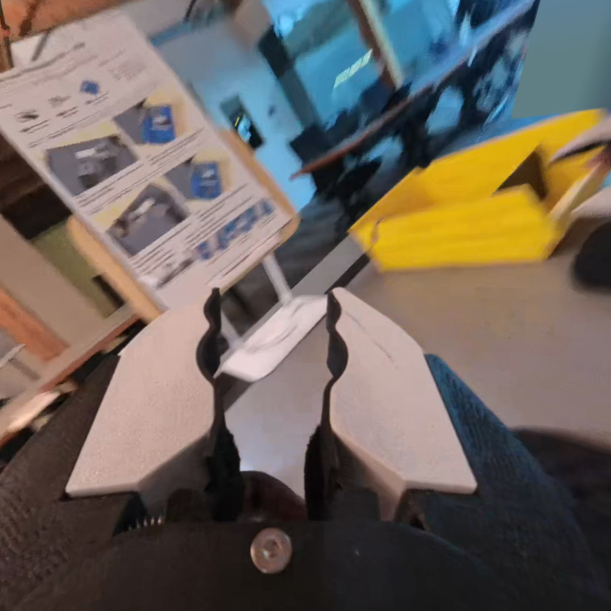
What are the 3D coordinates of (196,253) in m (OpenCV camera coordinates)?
(-0.181, -0.083, 0.545)

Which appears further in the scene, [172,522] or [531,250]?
[531,250]

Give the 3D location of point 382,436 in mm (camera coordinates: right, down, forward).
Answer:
(16, 27, 71)

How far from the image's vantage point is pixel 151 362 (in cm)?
8.6

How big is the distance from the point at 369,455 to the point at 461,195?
0.700 metres

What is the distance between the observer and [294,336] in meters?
0.607

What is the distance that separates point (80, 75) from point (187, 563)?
0.703 metres

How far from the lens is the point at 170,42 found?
4582mm

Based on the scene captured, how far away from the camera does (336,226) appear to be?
366.6cm

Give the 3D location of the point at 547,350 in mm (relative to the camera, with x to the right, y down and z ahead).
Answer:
(219, 42, 332)

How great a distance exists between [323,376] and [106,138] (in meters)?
0.496

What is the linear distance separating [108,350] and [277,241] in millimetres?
1404

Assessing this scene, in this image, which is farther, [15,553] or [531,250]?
[531,250]

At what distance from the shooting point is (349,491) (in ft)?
0.201

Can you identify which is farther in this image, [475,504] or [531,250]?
[531,250]

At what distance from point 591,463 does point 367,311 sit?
8.36 inches

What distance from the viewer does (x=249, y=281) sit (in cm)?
394.7

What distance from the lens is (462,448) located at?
7.0cm

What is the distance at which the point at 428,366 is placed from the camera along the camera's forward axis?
0.090 metres

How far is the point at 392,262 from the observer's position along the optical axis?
2.031 ft

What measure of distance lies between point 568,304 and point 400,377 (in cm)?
36.6
